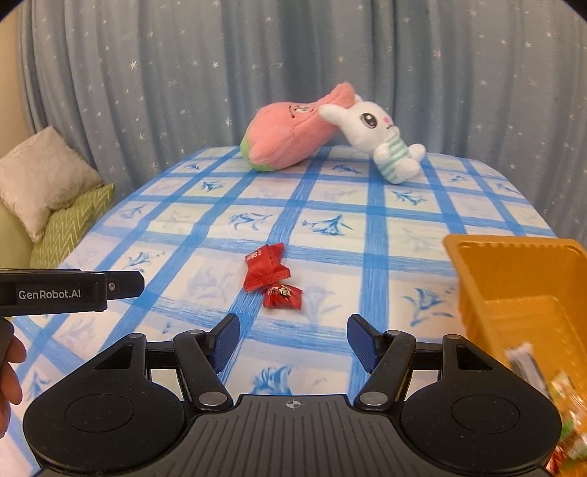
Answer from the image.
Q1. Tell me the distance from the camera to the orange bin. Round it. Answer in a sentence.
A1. The depth is 21 cm.

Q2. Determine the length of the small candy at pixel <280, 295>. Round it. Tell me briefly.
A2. Around 3 cm, longest side.

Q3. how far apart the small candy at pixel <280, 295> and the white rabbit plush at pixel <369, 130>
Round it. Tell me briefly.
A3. Looks like 30 cm.

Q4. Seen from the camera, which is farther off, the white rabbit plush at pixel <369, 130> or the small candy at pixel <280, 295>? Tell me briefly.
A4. Looks like the white rabbit plush.

